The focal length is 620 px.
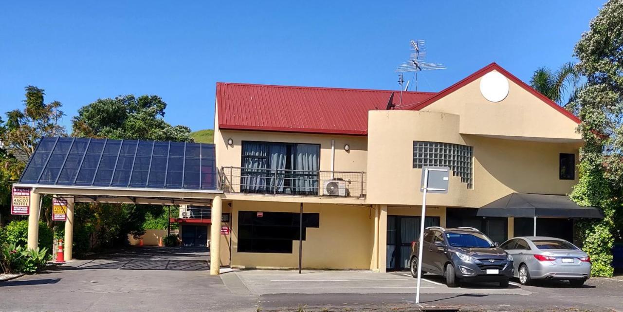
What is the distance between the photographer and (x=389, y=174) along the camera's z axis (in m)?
21.3

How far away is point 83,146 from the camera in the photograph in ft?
72.7

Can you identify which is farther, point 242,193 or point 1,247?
point 242,193

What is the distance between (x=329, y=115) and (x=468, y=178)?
579cm

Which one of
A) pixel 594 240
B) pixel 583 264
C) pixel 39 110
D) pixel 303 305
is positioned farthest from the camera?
pixel 39 110

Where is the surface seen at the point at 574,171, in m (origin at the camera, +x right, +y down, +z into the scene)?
(10.21, 0.60, 24.09)

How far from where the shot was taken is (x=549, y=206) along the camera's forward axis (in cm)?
2112

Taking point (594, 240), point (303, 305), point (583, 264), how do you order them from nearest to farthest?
point (303, 305) → point (583, 264) → point (594, 240)

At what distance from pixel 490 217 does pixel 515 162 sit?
92.4 inches

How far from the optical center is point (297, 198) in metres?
21.4

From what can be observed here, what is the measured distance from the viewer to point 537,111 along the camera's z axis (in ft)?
73.2

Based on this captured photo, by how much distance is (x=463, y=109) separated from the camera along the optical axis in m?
22.0

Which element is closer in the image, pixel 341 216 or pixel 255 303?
pixel 255 303

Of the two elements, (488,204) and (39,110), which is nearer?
(488,204)

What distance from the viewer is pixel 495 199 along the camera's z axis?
902 inches

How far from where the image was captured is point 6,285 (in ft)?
50.5

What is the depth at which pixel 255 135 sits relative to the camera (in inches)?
901

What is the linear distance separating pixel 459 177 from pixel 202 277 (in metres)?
9.53

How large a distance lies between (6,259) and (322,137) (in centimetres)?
1132

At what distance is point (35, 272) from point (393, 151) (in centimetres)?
1205

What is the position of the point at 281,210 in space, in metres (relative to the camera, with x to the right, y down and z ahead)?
(-1.12, 2.02, 23.25)

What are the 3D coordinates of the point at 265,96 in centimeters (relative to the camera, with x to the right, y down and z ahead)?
(-187, -243, 2520)

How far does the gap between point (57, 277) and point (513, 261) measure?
13.4 m
